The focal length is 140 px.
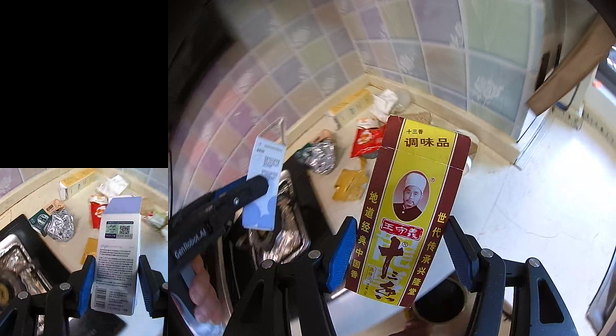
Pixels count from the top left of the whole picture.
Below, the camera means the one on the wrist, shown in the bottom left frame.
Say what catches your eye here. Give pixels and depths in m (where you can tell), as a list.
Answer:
- red packet [97,213]
- yellow-white box [76,182]: 0.441 m
- foil ball [60,225]: 0.387 m
- green carton [40,220]: 0.402 m
- gas stove [1,283]: 0.332 m
- gold wrapper [89,250]: 0.363 m

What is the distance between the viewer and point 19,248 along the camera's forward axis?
402 mm

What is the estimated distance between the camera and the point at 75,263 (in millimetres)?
388

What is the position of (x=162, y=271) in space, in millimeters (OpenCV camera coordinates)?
(209, 62, 355)

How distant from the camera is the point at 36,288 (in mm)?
350

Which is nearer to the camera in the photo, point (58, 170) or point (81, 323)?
point (81, 323)

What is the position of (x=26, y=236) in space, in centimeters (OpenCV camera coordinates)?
(-17.9, -3.8, 42.1)

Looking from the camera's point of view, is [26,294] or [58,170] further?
[58,170]

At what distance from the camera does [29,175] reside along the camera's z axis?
1.496ft

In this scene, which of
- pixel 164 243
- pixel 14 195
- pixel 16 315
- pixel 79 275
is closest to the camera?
pixel 16 315

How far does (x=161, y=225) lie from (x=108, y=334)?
1.135ft

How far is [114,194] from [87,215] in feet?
0.36

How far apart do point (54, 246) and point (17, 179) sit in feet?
0.93

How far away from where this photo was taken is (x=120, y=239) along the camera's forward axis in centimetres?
11.2

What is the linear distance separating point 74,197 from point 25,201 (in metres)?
0.20

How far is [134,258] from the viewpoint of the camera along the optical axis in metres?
0.10

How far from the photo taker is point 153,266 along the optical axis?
365mm

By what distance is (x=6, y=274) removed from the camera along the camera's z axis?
35.3cm
